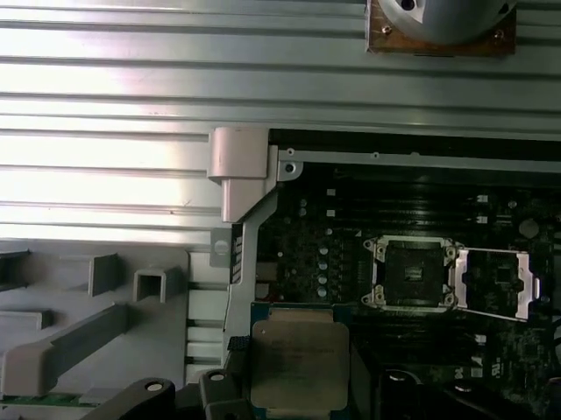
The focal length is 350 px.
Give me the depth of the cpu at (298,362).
about 5.9 inches
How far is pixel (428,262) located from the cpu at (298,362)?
about 9.5 inches
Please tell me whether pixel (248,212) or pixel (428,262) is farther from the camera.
pixel (428,262)
